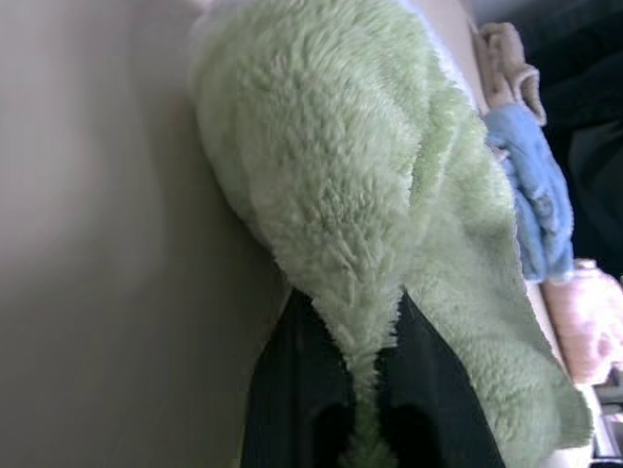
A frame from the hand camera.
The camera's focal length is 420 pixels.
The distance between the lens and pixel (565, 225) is 39.3 centimetres.
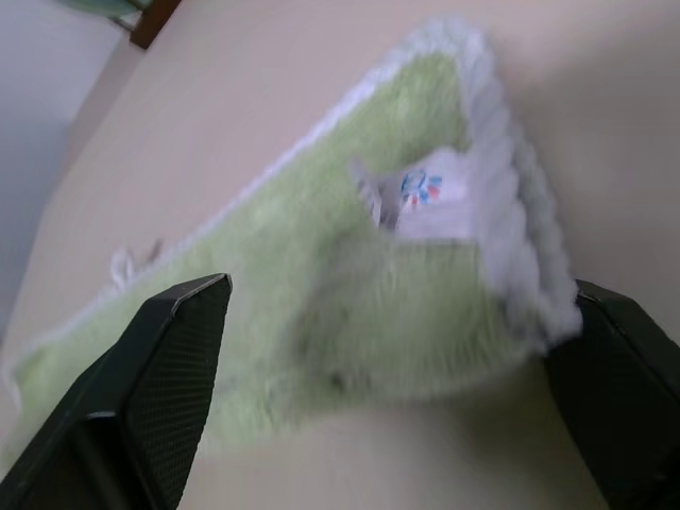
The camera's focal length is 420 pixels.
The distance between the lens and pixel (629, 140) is 8.7 centimetres.
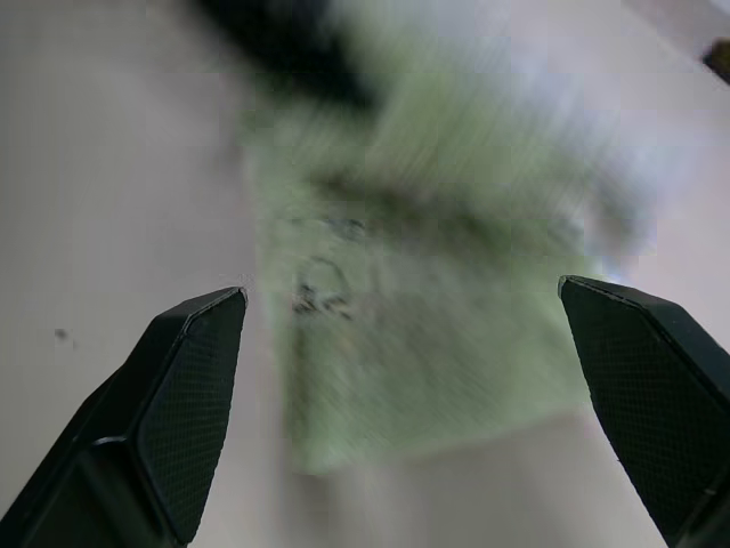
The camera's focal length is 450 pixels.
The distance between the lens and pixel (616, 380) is 8.1 centimetres.
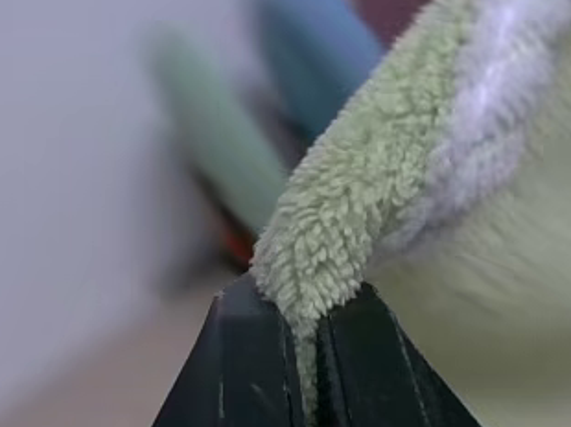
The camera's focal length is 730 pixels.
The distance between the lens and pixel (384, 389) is 7.1 centimetres.
